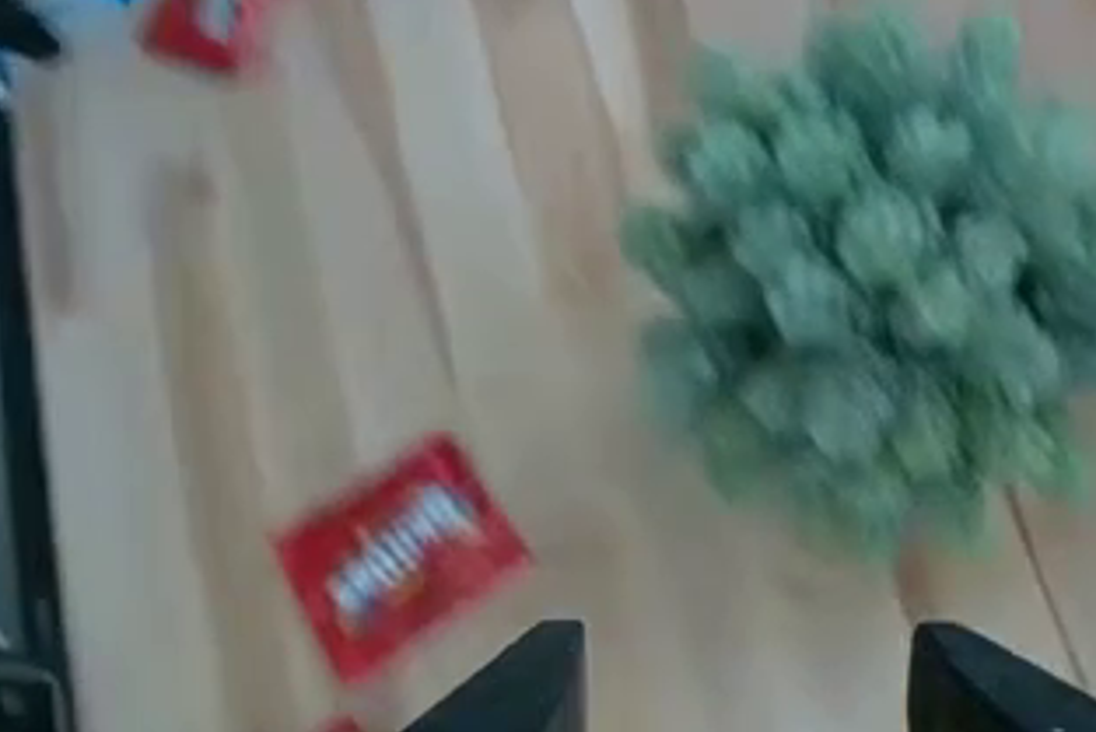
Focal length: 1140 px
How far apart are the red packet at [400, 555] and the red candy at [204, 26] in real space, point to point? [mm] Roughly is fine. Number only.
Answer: 274
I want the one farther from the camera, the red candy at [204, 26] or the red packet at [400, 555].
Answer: red candy
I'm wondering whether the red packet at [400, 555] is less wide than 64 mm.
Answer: No.
